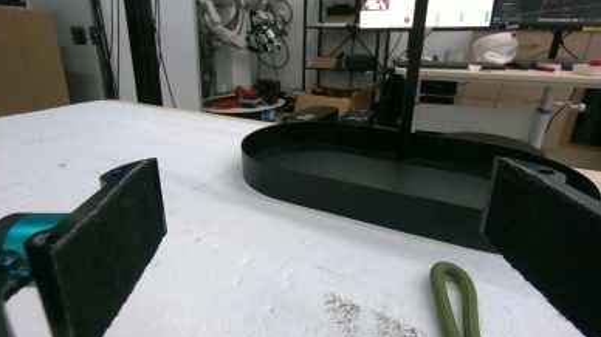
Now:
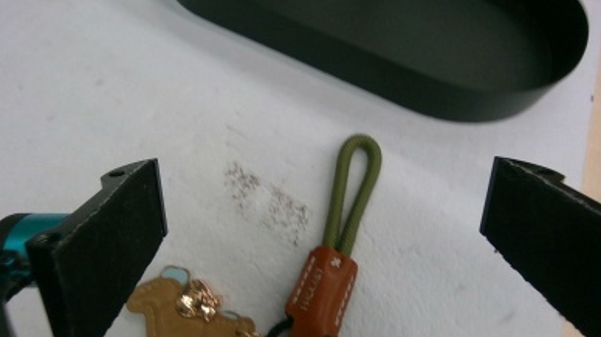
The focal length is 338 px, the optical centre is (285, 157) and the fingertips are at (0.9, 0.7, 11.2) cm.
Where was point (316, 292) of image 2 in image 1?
out of view
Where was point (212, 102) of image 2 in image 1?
[299, 250]
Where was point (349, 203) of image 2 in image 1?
[460, 323]
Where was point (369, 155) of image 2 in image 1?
[458, 282]
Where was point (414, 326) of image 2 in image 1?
out of view
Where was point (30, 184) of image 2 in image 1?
[133, 316]
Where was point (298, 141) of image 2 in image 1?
[385, 275]
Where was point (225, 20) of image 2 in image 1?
[294, 196]
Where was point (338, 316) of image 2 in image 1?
out of view
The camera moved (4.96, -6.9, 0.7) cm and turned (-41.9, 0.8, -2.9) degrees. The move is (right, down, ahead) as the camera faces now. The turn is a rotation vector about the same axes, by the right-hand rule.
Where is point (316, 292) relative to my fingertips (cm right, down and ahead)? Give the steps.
In image 1: out of view, so can't triangulate
Depth by eye ≈ 13.9 cm
Right of the camera = (x - centre x) · depth / focal length = (316 - 285) · 13.9 / 338 = 1.3 cm
Down from the camera = (y - centre y) · depth / focal length = (292 - 157) · 13.9 / 338 = 5.6 cm
From the fingertips = (right, down, depth) - fingertips = (1.3, 5.6, 13.9) - (0.9, 0.7, 11.2) = (0.4, 4.9, 2.7) cm
Would closing now pinch that exact spot? no
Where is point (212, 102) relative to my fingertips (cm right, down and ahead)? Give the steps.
In image 1: (299, 250)
Lens distortion: small
Without the rotation = (299, 250) rotated by (41.9, -0.8, 2.9) degrees = (297, -11)
Parallax in y = -11 - 102 = -113 px
Pixels from centre = -11 - 157 = -168 px
Depth = (focal length · move down - pixels from centre · move ahead) / parallax = (338 · (-6.9) - (-168) · 0.7) / (-113) = (-2332.2 - (-117.6)) / (-113) = -2214.6 / (-113) = 19.6 cm
Right of the camera = (x - centre x) · depth / focal length = (212 - 285) · 19.6 / 338 = -4.2 cm
Down from the camera = (y - centre y) · depth / focal length = (102 - 157) · 19.6 / 338 = -3.2 cm
From the fingertips = (right, down, depth) - fingertips = (-4.2, -3.2, 19.6) - (0.9, 0.7, 11.2) = (-5.1, -3.9, 8.4) cm
Would closing now pinch that exact spot? no
